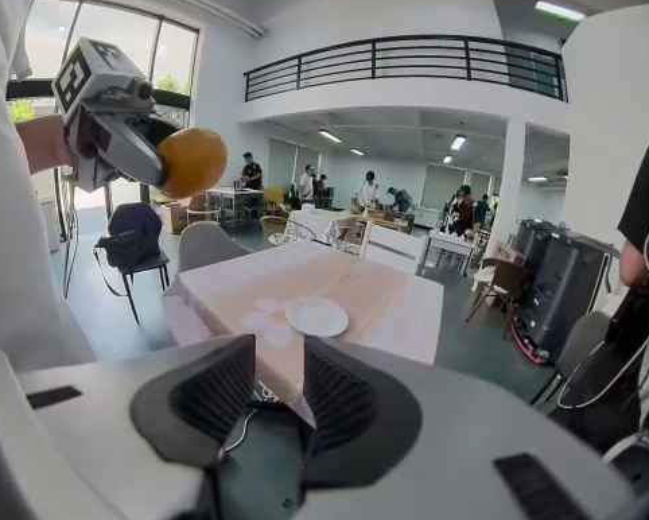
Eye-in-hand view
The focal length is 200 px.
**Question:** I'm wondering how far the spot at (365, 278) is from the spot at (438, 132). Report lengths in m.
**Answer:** 4.500 m.

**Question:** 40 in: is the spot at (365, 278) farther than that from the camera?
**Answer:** Nope.

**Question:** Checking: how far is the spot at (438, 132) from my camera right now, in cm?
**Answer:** 361.7 cm.

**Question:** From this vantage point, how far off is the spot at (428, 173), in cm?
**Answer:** 544.7 cm.

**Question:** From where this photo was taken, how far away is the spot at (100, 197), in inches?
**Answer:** 89.7 in.

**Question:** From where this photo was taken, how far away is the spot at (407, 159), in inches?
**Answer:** 208.8 in.

